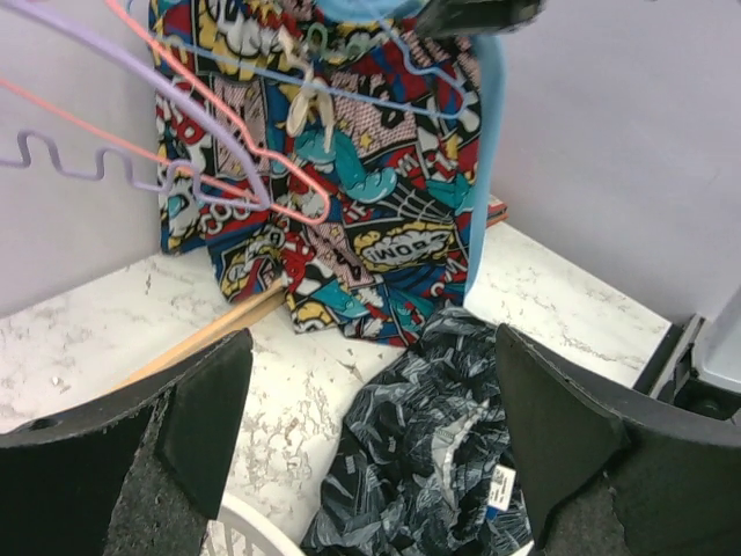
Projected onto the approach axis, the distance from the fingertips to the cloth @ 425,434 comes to 11.8 centimeters.
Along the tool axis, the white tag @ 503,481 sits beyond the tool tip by 7.1 centimeters.
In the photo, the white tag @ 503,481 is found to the right of the gripper.
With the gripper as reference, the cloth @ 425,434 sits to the right.
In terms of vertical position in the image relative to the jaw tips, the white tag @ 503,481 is further down.
